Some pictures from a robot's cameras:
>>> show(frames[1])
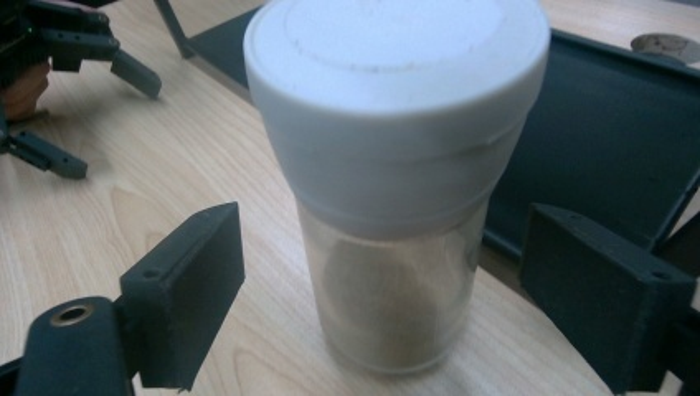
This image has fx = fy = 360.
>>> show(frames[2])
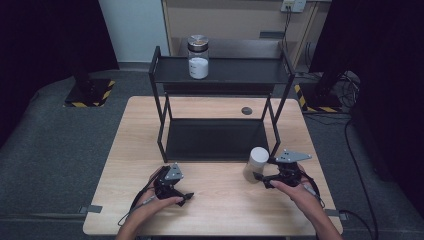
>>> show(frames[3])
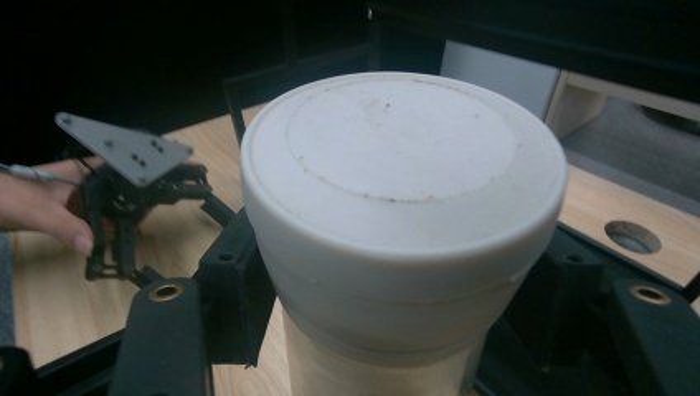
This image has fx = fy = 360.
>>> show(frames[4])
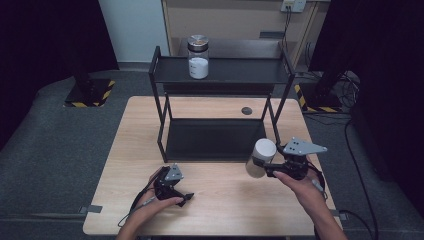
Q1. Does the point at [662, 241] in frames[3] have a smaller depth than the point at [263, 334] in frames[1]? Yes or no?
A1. No

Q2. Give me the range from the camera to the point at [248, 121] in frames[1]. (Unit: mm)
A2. 246 millimeters

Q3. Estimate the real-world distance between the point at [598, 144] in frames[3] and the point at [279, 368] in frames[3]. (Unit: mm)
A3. 1735 millimeters

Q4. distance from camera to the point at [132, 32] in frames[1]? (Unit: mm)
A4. 365 millimeters

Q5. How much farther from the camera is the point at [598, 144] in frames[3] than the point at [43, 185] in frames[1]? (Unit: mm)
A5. 1300 millimeters

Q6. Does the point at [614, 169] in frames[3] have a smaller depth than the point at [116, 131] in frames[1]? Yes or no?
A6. No

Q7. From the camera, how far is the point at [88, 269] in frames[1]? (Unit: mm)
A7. 181 millimeters

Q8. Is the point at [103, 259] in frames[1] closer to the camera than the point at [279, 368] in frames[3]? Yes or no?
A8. Yes

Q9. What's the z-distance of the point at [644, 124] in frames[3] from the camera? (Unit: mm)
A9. 1656 millimeters

